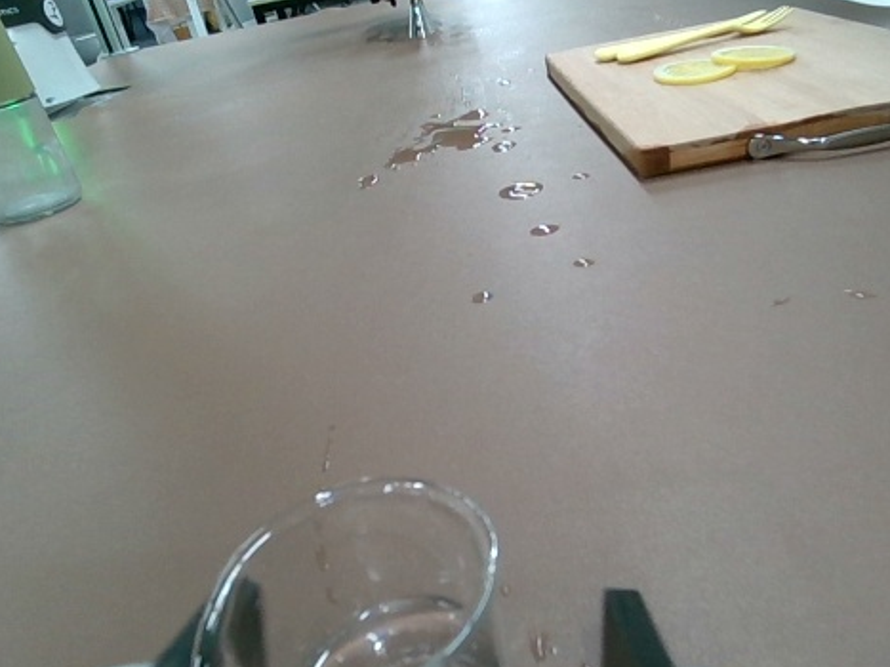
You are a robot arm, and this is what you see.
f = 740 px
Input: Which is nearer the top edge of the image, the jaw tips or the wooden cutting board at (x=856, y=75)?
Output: the wooden cutting board at (x=856, y=75)
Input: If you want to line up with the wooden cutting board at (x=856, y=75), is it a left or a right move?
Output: right
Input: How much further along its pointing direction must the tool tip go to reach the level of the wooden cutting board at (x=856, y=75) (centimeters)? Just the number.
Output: 32
